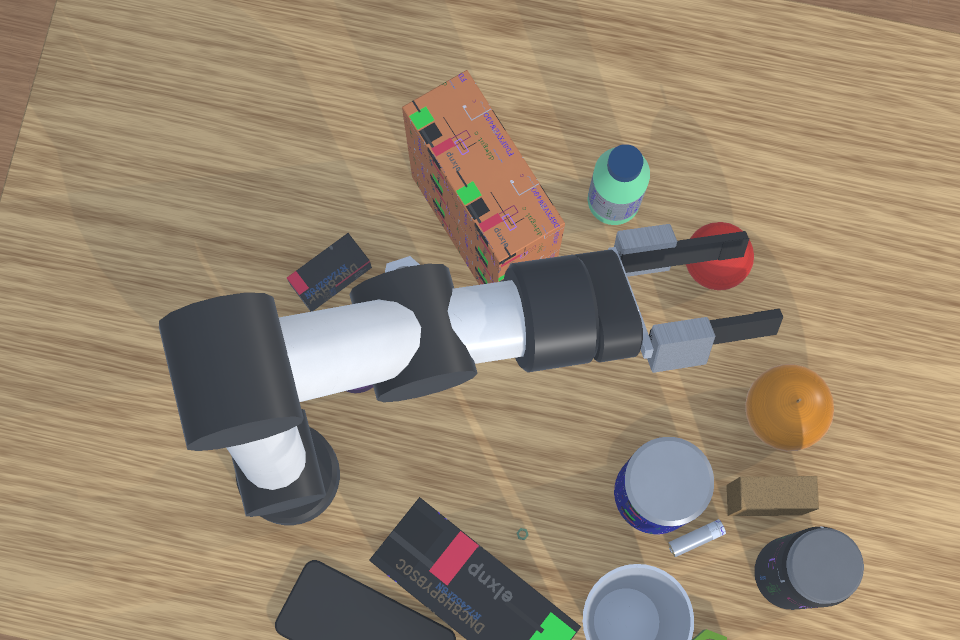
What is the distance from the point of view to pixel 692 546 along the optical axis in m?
1.346

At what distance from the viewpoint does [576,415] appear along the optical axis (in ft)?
4.535

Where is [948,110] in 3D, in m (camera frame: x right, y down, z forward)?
(0.441, -0.197, 1.441)

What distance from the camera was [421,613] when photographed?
1347mm

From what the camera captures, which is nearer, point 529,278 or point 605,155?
point 529,278

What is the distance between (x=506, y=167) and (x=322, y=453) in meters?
0.309

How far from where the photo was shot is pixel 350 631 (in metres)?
1.335

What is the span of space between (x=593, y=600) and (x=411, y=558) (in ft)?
0.658

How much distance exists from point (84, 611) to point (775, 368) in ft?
2.111

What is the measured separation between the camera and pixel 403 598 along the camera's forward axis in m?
1.349

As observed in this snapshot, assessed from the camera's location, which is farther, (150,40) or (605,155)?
(150,40)

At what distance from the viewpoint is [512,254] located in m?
1.213

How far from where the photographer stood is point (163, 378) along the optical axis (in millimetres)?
1389

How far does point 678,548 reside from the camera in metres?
1.344

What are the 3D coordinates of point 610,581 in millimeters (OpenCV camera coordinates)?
(109, 219, 1283)

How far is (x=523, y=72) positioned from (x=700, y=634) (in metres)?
0.542

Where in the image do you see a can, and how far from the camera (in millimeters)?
(664, 485), 1260 millimeters

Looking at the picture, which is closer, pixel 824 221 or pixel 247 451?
pixel 247 451
